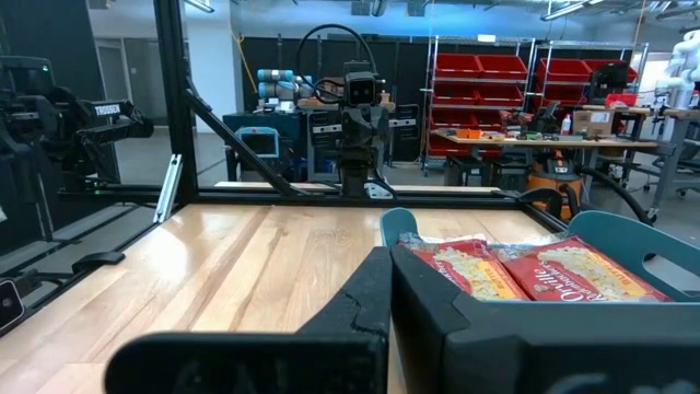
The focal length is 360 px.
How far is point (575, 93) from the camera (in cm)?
422.4
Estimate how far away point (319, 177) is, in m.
3.02
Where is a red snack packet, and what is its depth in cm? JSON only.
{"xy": [564, 271], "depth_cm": 33.9}
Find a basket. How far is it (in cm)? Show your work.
Location: (501, 66)
Endpoints: (482, 67), (525, 67)
Span in the image = 525 - 482 = 43 px
True span ≈ 51.2 cm
Distance from the camera = focal length · true span / span in the image = 360 · 51.2 / 43 = 428.7 cm
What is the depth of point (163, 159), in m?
4.16
